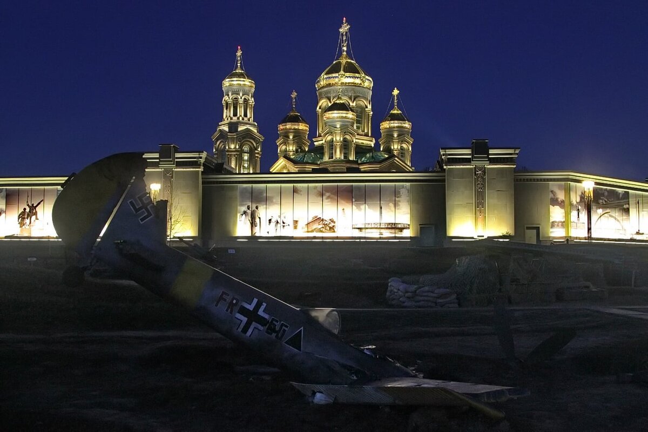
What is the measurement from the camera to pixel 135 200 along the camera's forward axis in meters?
10.6

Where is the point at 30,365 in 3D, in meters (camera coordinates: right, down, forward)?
(-6.31, 3.22, 12.40)

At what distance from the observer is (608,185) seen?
194 ft

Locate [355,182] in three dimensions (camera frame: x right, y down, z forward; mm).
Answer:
(3033, -3297, 56344)

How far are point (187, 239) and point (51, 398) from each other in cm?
4545

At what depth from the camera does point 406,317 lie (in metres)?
20.8

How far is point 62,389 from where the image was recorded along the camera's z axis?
10.7 meters

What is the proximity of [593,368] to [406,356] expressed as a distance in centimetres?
408

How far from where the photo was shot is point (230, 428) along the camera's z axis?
28.4 feet

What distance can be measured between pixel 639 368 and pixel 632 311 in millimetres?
9762

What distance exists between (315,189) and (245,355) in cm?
4336

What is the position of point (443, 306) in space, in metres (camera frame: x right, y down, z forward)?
(5.09, 3.87, 24.56)

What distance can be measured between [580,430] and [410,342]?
7.49m

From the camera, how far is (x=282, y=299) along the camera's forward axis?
2605cm

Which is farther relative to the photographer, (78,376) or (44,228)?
(44,228)

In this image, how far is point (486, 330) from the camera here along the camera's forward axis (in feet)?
58.1

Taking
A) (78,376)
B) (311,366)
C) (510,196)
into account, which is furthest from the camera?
(510,196)

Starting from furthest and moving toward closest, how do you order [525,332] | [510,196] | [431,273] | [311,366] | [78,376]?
1. [510,196]
2. [431,273]
3. [525,332]
4. [78,376]
5. [311,366]

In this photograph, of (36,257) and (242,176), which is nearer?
(36,257)

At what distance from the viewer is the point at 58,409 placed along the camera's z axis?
9516mm

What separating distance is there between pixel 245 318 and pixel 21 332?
33.6 ft

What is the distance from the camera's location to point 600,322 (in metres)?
18.4
